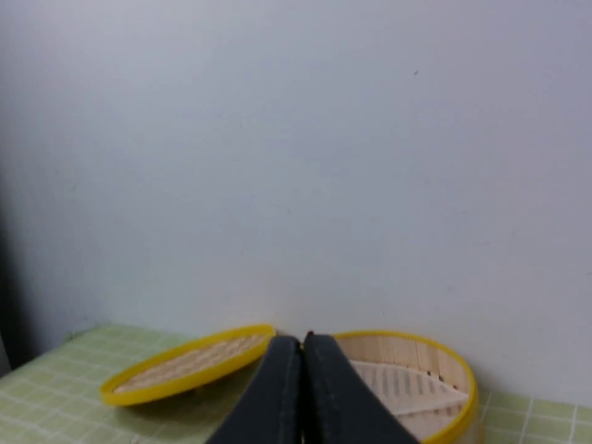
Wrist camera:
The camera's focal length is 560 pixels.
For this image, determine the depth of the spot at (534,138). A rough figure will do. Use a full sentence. The spot at (534,138) has a depth from the camera of 61 cm.
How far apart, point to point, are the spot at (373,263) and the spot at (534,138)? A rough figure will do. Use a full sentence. The spot at (534,138) lies at a distance from the spot at (373,263) of about 26 cm.
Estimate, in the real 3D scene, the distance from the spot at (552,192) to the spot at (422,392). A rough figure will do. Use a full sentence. The direct distance between the spot at (552,192) and the spot at (422,392) works out to 28 cm.
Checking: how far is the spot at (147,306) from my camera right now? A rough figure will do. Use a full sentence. The spot at (147,306) appears at a camera distance of 106 cm.
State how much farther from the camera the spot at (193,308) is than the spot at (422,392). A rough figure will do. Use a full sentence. Relative to the camera, the spot at (193,308) is deeper than the spot at (422,392) by 29 cm.
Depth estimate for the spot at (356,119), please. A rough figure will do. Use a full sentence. The camera depth at the spot at (356,119) is 71 cm.
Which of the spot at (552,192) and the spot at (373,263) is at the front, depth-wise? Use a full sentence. Comparing the spot at (552,192) and the spot at (373,263), the smaller distance from the camera belongs to the spot at (552,192).
